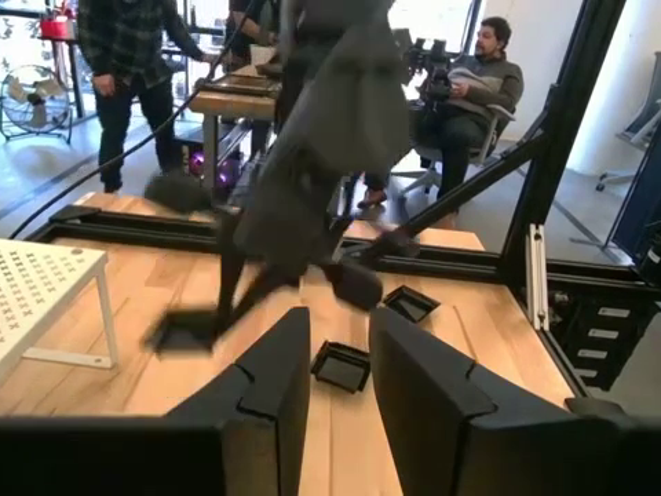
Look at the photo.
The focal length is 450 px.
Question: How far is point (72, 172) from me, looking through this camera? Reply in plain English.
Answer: Approximately 300 cm.

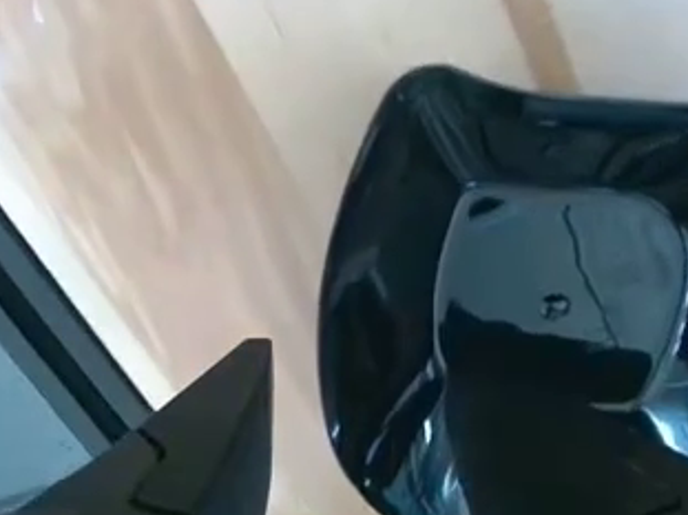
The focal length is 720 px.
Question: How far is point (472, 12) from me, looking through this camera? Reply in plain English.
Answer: Approximately 12 cm.

